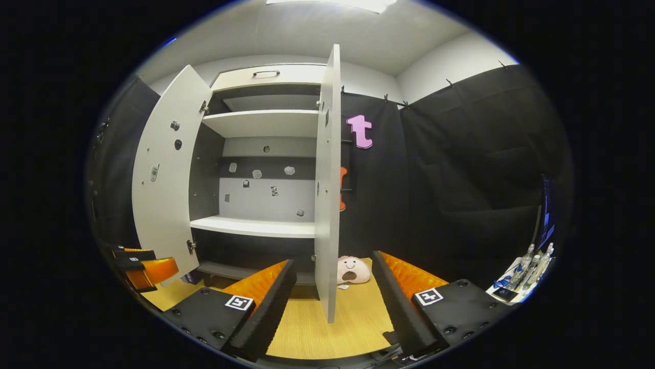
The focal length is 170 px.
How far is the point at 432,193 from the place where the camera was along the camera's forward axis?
982mm

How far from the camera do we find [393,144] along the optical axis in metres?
1.159

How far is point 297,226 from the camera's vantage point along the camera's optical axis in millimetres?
631

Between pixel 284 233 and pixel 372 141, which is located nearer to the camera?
pixel 284 233

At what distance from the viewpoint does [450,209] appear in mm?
841

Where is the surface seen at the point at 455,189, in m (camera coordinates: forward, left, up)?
(0.816, -0.810, -0.006)

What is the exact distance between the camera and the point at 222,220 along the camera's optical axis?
60.1 cm

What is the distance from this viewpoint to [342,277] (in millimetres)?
675

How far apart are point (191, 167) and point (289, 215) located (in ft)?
1.804

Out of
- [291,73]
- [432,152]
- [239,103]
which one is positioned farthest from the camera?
[432,152]

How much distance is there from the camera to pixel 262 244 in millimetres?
785

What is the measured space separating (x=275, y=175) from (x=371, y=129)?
0.809m

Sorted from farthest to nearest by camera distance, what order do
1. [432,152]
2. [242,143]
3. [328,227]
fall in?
[432,152] → [242,143] → [328,227]

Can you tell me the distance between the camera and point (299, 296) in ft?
1.752

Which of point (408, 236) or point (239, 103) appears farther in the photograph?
point (408, 236)

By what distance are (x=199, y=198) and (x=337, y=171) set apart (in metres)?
0.632

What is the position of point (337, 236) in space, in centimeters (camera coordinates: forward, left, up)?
(26.3, -1.5, -9.1)

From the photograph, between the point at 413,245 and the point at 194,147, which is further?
the point at 413,245

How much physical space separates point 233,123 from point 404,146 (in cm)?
118.2

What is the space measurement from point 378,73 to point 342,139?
1.728 m

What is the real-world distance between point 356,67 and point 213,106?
2027 mm

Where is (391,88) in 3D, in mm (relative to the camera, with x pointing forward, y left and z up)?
(1699, -842, 1522)

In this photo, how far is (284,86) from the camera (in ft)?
1.809
